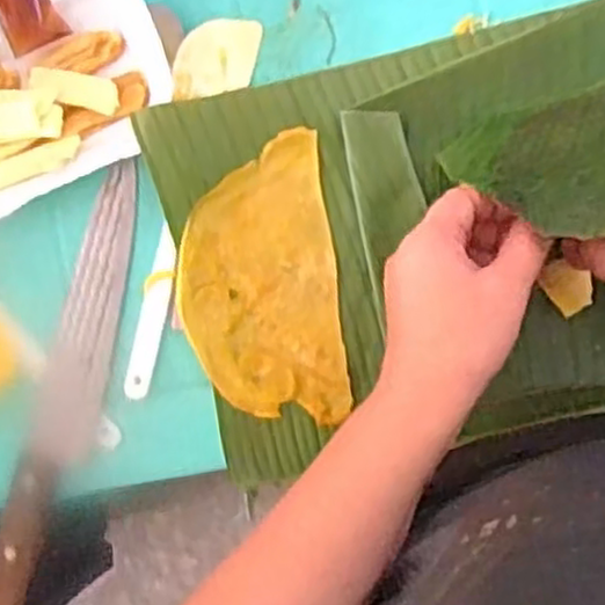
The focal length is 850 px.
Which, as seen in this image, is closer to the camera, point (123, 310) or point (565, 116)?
point (565, 116)

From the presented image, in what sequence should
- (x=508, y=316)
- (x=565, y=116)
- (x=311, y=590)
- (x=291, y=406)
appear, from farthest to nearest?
(x=291, y=406) → (x=565, y=116) → (x=508, y=316) → (x=311, y=590)

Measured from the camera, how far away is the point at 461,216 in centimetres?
42.1

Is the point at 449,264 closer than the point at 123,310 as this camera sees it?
Yes

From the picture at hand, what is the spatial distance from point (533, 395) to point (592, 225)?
132mm

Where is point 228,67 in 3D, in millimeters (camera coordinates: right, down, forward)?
(-44, -139, 500)

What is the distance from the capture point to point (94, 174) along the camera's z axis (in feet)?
1.688

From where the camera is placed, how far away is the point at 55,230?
51.9 cm

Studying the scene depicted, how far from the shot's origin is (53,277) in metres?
0.527

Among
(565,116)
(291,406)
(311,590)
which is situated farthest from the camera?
(291,406)

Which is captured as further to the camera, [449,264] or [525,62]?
[525,62]

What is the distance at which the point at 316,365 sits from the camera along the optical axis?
0.505 m

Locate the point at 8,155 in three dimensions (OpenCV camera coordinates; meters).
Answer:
(-0.174, -0.087, 0.497)

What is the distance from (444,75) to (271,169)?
11.2cm

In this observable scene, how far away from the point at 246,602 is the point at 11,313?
28.1 cm

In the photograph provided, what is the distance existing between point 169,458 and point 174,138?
0.632 feet

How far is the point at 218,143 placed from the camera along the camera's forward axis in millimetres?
497

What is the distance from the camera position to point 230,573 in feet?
1.134

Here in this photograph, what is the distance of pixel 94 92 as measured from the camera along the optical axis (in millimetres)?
506

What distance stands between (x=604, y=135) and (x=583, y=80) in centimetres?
4.9

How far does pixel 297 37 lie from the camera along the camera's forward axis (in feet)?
1.640

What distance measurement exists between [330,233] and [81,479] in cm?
21.5

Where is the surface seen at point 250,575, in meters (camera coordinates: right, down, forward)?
(-0.021, 0.108, 0.340)
